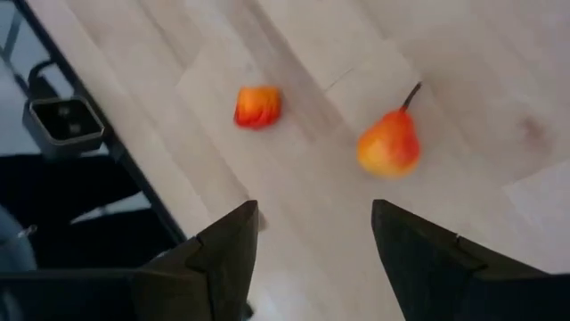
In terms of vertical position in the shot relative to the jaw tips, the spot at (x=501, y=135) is further up.
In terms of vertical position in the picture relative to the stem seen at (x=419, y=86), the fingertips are further down.
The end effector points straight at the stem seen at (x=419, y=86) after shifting 59 mm to the right and 40 mm up.
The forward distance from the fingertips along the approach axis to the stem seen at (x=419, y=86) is 58 mm.
